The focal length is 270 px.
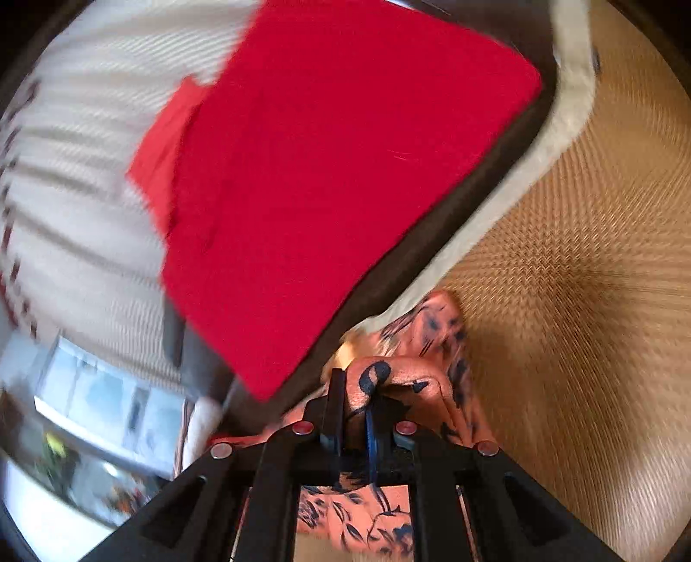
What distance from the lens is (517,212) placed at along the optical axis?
0.661 ft

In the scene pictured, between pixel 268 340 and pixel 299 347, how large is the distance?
0.216ft

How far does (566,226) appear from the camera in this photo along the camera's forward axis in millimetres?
150

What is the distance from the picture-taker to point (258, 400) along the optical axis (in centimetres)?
62.6

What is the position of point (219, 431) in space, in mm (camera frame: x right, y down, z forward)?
(-412, 412, 711)

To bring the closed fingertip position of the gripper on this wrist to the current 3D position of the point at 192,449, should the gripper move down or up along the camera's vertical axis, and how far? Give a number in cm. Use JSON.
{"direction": "down", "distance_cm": 39.3}

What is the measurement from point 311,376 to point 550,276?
1.519ft

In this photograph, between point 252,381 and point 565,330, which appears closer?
point 565,330

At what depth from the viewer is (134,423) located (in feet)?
3.359

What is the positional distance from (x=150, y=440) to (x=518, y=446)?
1.650m

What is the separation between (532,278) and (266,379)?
53.9cm

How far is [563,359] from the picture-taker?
128mm

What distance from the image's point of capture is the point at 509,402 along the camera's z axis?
15.3cm

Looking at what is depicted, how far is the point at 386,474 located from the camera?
0.065 m

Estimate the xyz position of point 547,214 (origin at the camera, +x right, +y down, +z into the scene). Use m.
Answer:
(0.169, -0.074, 0.169)

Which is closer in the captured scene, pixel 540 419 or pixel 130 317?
pixel 540 419

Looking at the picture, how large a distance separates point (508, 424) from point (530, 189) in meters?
0.207

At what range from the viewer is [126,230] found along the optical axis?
2.589ft

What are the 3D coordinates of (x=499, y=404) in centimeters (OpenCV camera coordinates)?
(10.9, 7.3, 15.9)

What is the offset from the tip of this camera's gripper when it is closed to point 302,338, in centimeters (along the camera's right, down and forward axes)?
(-8.3, 2.7, 34.0)

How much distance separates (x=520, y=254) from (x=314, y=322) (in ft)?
1.098

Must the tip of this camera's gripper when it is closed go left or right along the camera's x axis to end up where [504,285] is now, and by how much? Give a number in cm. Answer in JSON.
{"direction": "right", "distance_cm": 12.8}

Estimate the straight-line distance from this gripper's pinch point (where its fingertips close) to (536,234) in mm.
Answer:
187

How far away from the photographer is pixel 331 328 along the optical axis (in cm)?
44.5

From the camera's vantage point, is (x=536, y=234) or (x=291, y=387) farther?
(x=291, y=387)

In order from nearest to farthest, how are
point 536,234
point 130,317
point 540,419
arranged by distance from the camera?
1. point 540,419
2. point 536,234
3. point 130,317

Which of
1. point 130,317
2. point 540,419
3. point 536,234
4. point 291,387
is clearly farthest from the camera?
point 130,317
